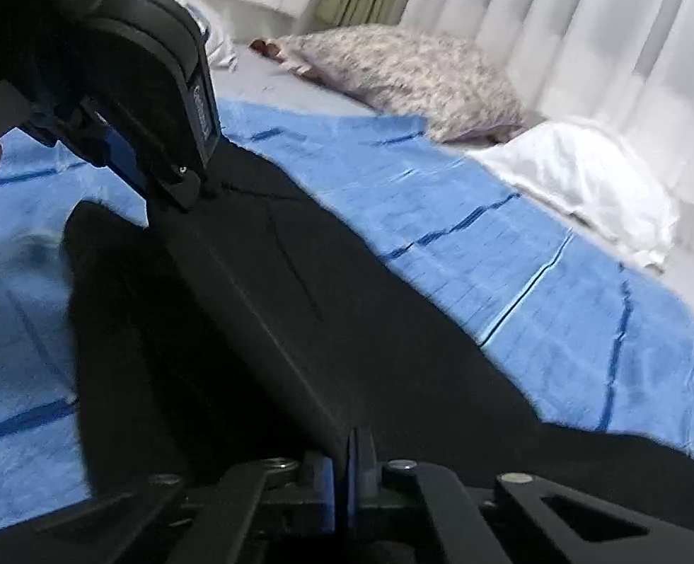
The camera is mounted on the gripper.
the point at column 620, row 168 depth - 40in
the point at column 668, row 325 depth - 21in
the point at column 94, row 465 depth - 7in
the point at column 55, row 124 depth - 7in
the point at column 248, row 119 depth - 22in
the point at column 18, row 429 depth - 6in
